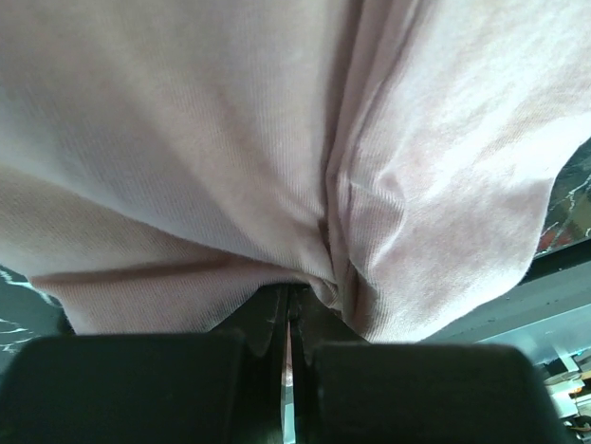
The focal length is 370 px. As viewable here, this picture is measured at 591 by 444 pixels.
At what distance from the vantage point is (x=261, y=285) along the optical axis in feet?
0.384

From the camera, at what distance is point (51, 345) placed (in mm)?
33

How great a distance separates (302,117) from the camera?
0.298 feet

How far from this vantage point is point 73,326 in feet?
0.366

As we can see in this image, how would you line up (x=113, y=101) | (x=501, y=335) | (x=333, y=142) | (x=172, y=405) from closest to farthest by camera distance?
(x=172, y=405)
(x=113, y=101)
(x=333, y=142)
(x=501, y=335)

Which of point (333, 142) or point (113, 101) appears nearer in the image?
point (113, 101)

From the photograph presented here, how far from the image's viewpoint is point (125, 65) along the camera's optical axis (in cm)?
7.3

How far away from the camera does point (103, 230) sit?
0.100m

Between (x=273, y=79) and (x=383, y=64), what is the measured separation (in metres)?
0.025

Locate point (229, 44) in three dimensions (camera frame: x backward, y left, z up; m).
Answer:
(-0.075, 0.013, 0.036)

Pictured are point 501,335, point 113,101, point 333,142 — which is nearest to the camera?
point 113,101

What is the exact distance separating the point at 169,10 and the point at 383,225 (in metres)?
0.077

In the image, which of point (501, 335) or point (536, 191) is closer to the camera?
point (536, 191)

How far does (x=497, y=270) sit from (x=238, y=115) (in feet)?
0.329

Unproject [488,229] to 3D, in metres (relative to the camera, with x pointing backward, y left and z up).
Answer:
(-0.124, -0.065, -0.002)

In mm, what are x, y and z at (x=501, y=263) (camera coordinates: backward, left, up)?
(-125, -70, -14)

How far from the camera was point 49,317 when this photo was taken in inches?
5.46

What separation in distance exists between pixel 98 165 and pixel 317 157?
0.176 feet

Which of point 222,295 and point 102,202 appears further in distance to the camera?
point 222,295

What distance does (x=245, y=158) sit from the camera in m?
0.095

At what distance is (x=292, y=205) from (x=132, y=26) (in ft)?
0.195

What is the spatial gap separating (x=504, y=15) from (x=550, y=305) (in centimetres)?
30.6

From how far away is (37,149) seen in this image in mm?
77
